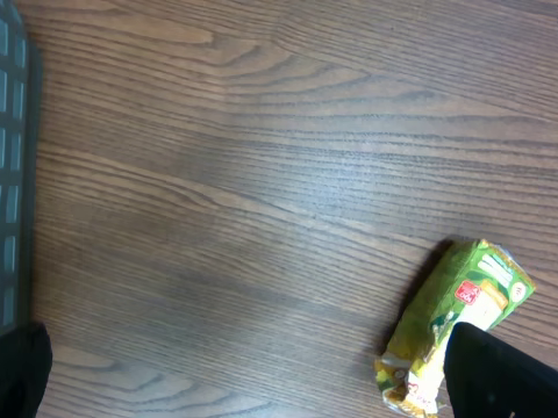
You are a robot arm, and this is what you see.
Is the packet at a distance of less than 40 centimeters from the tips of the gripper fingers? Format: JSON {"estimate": true}
